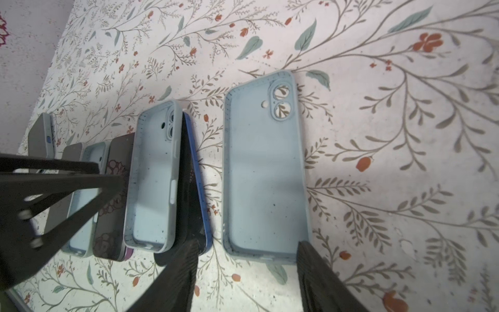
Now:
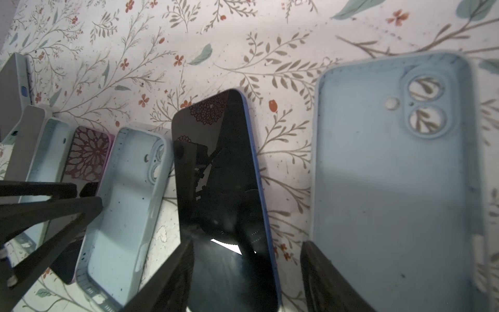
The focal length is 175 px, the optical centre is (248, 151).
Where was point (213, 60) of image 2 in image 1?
[172, 95]
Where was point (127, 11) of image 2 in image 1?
[120, 72]
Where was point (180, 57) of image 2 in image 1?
[152, 97]
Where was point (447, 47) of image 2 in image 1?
[291, 67]
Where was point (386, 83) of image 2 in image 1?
[263, 92]
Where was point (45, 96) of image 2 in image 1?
[64, 140]
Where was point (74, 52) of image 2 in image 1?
[85, 105]
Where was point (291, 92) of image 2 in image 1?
[215, 108]
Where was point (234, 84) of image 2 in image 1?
[184, 108]
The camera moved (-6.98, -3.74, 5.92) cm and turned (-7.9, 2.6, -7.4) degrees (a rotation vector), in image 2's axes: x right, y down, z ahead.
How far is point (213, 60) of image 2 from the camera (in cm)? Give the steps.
In image 1: (172, 95)
Lens distortion: small, but non-square pixels can throw off triangulation
Depth by eye ≈ 16.0 cm
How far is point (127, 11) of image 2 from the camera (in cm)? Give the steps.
In image 1: (120, 72)
Lens distortion: small, but non-square pixels can throw off triangulation
Depth by eye ≈ 22.3 cm
